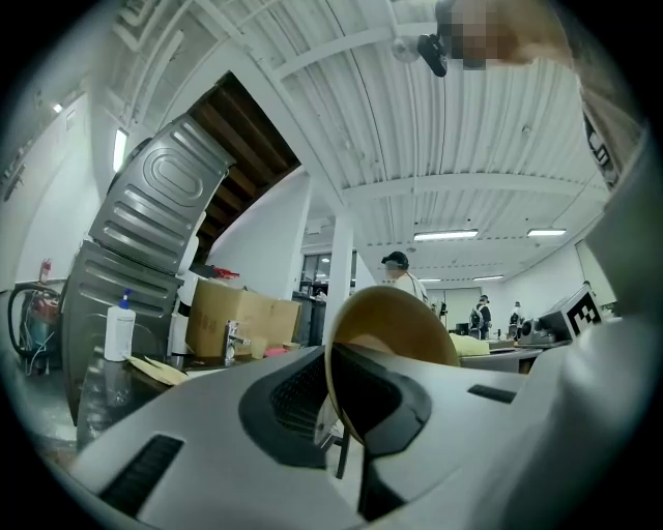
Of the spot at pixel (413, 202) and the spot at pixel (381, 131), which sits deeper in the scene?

The spot at pixel (413, 202)

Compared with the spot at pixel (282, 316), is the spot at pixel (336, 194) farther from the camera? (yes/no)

Yes

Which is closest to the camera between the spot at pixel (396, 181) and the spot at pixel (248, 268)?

The spot at pixel (248, 268)

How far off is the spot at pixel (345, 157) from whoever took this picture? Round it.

1.7 m

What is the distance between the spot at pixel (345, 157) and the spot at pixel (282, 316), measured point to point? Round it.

1.9 m

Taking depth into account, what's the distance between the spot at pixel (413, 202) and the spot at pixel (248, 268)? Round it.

2.5 m

